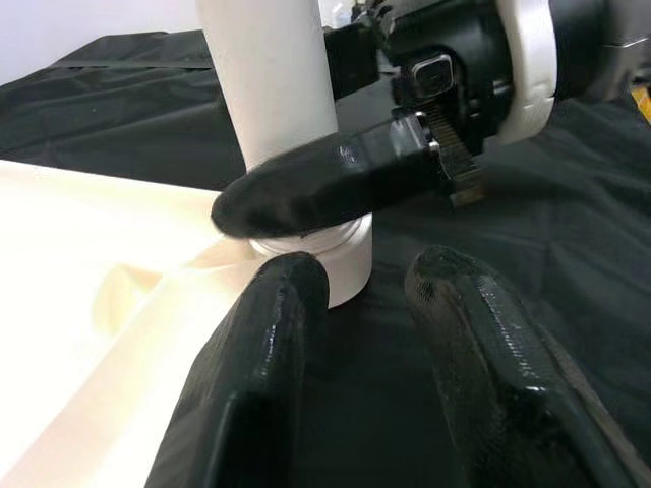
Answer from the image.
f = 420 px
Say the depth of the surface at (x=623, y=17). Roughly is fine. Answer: About 0.12 meters.
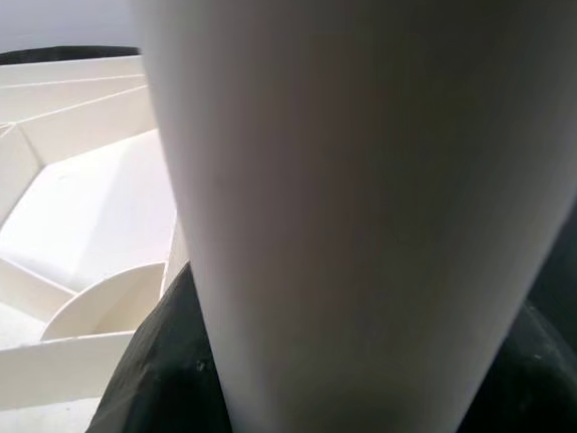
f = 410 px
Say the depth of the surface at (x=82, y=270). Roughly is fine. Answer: About 0.22 meters.
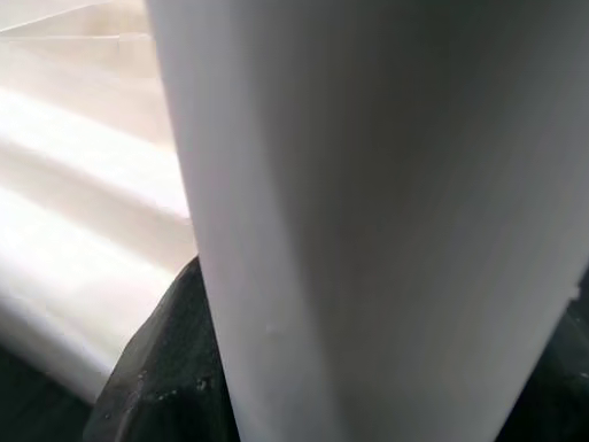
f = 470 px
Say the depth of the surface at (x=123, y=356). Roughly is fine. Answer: About 0.06 meters.
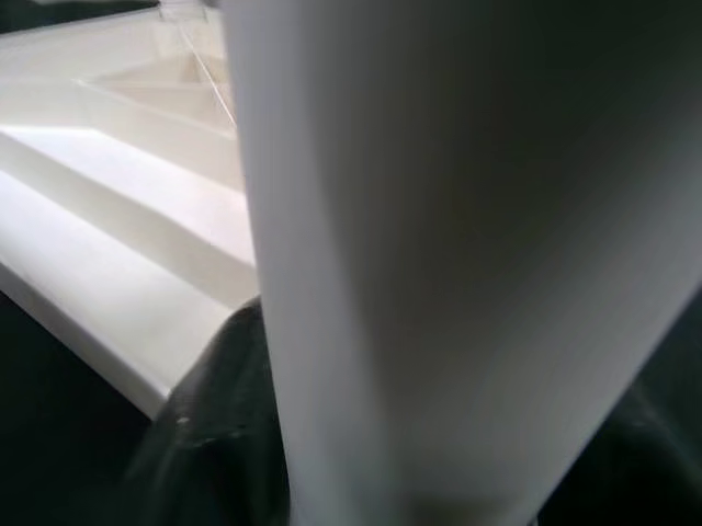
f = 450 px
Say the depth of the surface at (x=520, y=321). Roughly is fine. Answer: About 0.06 meters.
